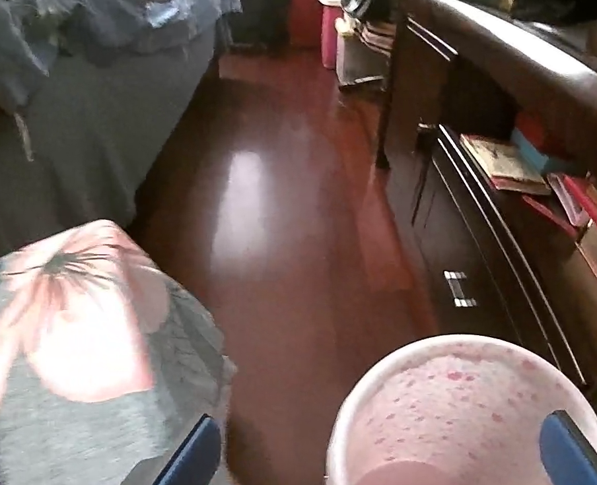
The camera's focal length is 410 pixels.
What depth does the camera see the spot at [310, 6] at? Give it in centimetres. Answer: About 227.3 centimetres from the camera.
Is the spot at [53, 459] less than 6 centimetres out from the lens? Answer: nope
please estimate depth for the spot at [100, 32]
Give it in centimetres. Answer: Close to 58.1 centimetres.
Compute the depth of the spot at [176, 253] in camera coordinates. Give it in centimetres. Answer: I'd estimate 107.1 centimetres.
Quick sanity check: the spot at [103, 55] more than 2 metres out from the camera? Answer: nope
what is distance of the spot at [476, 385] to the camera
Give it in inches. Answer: That's 13.0 inches.
